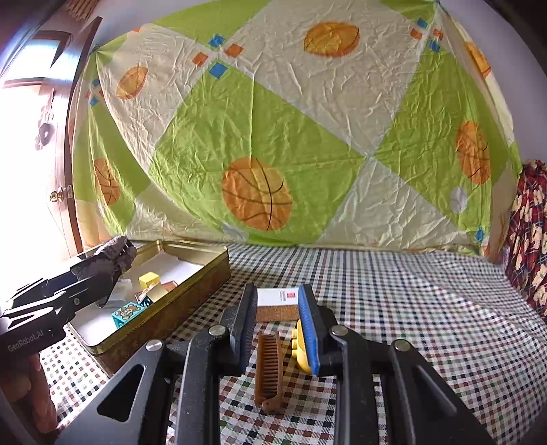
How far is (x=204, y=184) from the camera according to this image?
45.0 centimetres

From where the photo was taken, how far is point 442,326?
7.69 inches

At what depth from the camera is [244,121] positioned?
0.393m

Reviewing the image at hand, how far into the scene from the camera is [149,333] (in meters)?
0.185

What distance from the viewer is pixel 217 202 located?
457 mm

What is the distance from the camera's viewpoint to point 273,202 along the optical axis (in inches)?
17.18

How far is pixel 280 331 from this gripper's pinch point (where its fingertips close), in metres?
0.132

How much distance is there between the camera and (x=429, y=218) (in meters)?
0.382

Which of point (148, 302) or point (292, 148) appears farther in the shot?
point (292, 148)

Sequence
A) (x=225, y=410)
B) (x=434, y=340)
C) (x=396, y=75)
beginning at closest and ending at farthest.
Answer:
(x=225, y=410)
(x=434, y=340)
(x=396, y=75)

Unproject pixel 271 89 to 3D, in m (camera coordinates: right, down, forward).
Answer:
(-0.010, -0.305, 0.364)

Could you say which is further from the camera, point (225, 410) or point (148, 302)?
point (148, 302)

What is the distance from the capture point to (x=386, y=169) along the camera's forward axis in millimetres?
375

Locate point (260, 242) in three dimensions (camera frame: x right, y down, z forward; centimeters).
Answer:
(-3.6, 1.7, 49.4)

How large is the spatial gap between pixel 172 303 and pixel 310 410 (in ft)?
0.637

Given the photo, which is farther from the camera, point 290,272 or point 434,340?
point 290,272

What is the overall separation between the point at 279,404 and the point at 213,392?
0.407 ft

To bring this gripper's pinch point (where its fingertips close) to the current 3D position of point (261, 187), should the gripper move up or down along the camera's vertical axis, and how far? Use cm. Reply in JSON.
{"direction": "up", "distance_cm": 13.8}

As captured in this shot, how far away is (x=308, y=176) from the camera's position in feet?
1.342

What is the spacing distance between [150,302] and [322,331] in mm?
227

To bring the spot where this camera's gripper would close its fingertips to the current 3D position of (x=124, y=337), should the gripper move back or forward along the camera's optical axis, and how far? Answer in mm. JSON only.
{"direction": "forward", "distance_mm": 24}

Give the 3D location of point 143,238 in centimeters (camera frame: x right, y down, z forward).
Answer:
(-40.0, 0.7, 54.2)

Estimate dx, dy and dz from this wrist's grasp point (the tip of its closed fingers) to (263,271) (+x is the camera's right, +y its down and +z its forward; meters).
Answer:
(-0.025, 0.031, 0.256)

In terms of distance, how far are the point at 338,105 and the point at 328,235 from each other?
28.0 centimetres

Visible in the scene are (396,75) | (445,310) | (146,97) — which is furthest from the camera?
(146,97)

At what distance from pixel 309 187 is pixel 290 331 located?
0.933 ft

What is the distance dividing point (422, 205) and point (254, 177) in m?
0.377
